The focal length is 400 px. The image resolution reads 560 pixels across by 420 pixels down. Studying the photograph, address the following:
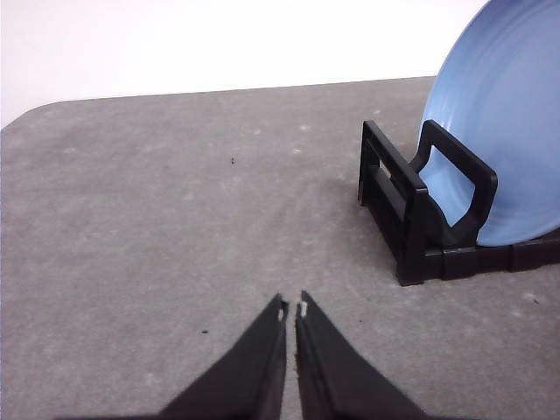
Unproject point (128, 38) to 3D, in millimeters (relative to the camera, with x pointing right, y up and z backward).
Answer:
(-263, 277, -646)

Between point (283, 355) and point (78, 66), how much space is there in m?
0.718

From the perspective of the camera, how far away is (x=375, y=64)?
699 millimetres

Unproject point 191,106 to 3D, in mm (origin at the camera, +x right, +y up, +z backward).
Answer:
(-161, 165, -639)

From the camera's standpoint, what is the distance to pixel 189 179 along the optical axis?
43.4 centimetres

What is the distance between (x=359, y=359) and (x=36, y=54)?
2.501ft

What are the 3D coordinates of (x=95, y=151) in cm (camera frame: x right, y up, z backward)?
(-24.8, 7.3, -50.8)

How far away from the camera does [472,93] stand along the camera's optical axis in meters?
0.350

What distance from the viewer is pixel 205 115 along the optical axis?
1.971 feet

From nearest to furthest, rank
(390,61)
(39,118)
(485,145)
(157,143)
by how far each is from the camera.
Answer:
(485,145) < (157,143) < (39,118) < (390,61)

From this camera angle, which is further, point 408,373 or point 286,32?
point 286,32

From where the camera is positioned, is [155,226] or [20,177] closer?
[155,226]

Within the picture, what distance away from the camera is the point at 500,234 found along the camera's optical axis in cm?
27.4

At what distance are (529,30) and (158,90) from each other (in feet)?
1.878

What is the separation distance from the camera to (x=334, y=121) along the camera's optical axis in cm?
55.6

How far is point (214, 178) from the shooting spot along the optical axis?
0.435 metres

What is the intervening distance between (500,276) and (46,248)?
0.364 metres

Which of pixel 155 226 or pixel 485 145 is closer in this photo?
pixel 485 145

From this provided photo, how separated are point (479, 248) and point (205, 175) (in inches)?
11.25

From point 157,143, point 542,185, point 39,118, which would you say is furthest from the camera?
point 39,118

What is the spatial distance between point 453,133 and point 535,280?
0.145 meters

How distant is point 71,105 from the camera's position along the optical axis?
0.668 meters

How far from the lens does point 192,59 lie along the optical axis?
26.44 inches
